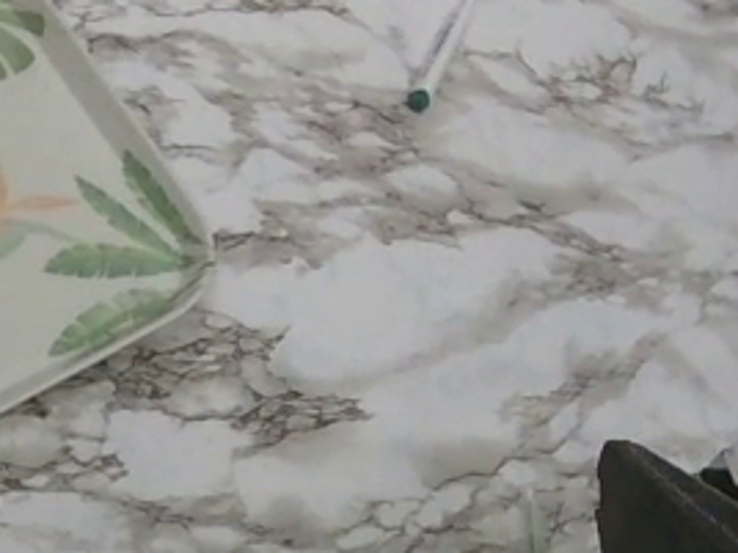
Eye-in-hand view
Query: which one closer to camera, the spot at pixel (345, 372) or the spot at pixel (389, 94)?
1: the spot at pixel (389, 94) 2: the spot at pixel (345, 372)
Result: 2
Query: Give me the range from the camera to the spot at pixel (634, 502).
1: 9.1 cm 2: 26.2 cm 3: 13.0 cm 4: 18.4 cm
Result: 3
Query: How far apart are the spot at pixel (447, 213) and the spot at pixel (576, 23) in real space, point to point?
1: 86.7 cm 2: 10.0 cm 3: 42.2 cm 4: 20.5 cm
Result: 4
